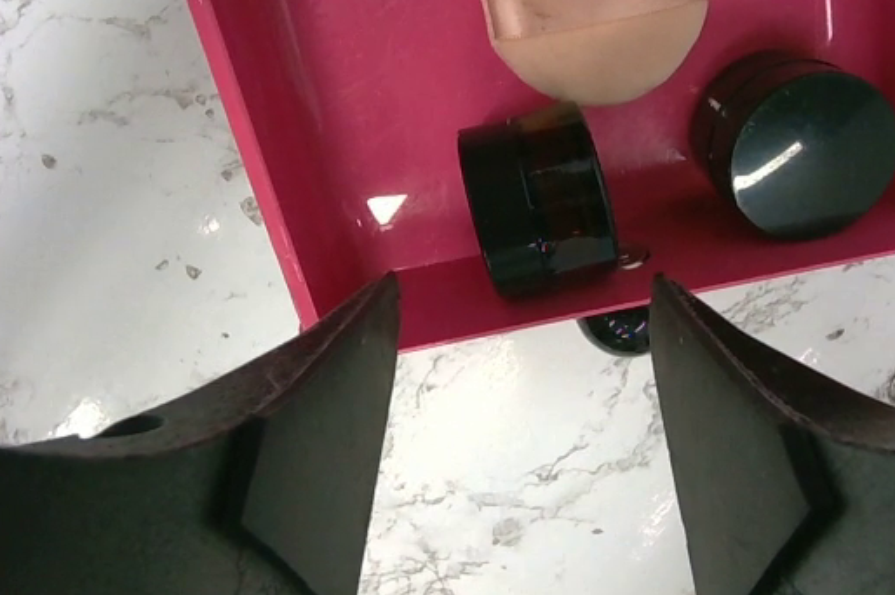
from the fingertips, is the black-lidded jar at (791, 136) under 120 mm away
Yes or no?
yes
